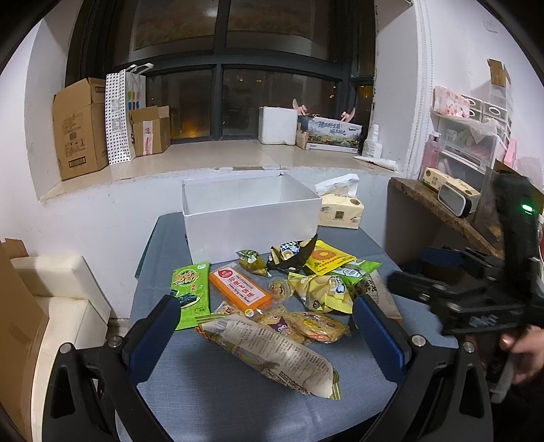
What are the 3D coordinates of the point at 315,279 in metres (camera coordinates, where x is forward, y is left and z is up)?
(0.322, -0.075, -0.070)

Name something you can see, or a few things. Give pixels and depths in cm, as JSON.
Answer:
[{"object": "orange bar", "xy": [240, 289], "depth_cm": 34.2}, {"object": "long newsprint-patterned bag", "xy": [272, 350], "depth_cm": 21.7}, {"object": "wooden shelf", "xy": [442, 211], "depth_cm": 49.1}, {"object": "green seaweed pack", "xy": [189, 289], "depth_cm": 33.4}, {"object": "blue-grey table", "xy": [211, 401], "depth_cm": 19.7}, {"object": "tissue pack", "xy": [340, 211], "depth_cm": 53.4}]

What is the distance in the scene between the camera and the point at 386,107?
712mm

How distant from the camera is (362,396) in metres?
0.202

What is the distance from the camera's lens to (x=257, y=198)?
1.981ft

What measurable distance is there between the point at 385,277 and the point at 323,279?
199 mm

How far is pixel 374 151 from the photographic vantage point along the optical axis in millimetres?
812

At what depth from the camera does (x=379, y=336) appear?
0.252ft

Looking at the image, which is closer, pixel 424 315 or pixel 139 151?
pixel 424 315

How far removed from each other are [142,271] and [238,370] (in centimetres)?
28.7

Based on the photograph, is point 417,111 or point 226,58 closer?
point 417,111

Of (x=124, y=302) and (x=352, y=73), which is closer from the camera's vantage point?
(x=124, y=302)

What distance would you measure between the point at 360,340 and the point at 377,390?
0.094 meters

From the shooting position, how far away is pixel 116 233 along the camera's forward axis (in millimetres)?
570

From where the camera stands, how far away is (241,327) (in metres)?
0.229

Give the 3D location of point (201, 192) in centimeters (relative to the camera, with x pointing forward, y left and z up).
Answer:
(52.8, 17.8, 11.4)

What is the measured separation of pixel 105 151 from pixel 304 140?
2.809ft

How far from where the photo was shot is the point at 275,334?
0.750ft
